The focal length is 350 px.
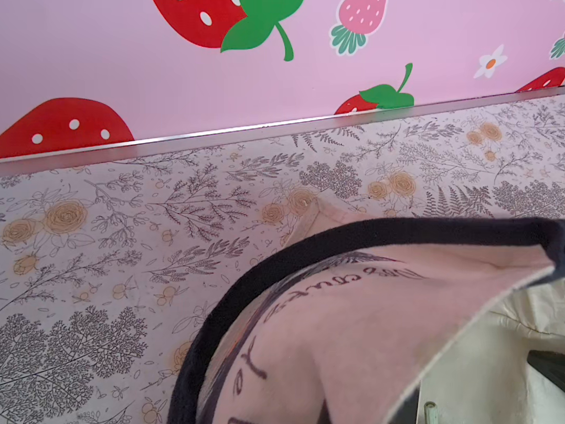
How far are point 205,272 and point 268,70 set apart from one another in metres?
0.236

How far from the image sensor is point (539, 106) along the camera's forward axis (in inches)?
22.29

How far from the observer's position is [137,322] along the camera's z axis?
0.375 meters

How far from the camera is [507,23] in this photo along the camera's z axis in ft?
1.532

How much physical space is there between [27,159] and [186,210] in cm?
18.7

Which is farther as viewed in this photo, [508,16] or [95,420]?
[508,16]

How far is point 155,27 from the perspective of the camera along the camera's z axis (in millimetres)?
380

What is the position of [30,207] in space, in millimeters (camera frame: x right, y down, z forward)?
(-259, -6, 436)

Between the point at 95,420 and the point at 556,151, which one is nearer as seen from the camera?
the point at 95,420

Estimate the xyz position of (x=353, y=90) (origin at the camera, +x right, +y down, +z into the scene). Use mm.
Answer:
(105, -165, 496)

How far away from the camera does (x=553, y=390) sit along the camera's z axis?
21.6 cm

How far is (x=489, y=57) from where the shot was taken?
1.668 ft

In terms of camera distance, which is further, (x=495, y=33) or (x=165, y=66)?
(x=495, y=33)

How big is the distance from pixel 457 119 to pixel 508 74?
5.48 inches

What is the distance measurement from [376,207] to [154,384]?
295mm

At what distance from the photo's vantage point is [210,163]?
0.475m

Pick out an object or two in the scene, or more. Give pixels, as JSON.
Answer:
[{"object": "navy handle", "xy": [350, 239]}]

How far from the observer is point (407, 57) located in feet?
1.548
